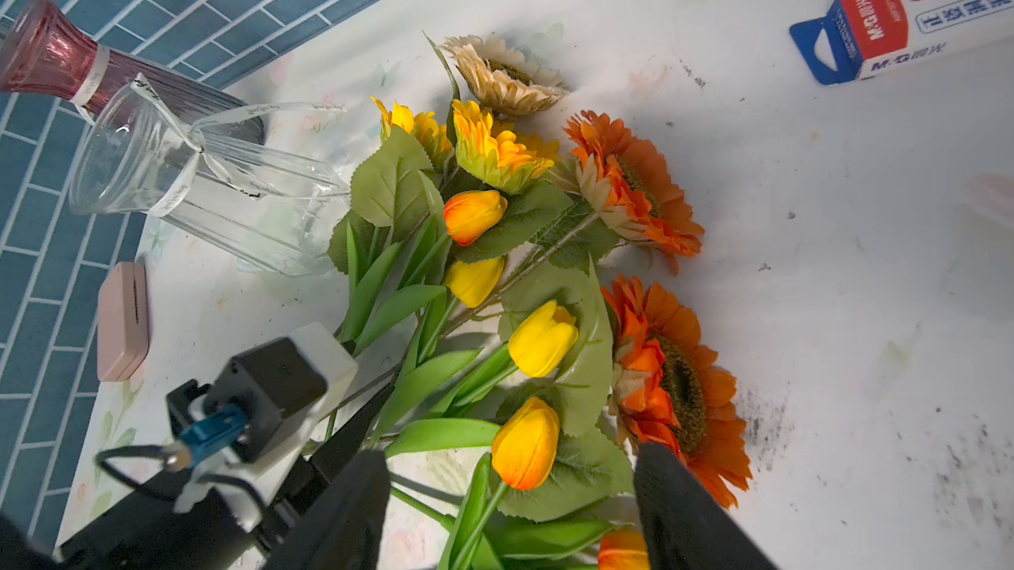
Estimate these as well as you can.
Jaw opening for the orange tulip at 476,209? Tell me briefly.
Best guess: 4.2 cm.
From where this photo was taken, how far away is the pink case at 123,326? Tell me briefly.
Roughly 53.1 cm.
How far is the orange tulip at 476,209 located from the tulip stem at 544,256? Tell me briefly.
Straight line: 5.5 cm.
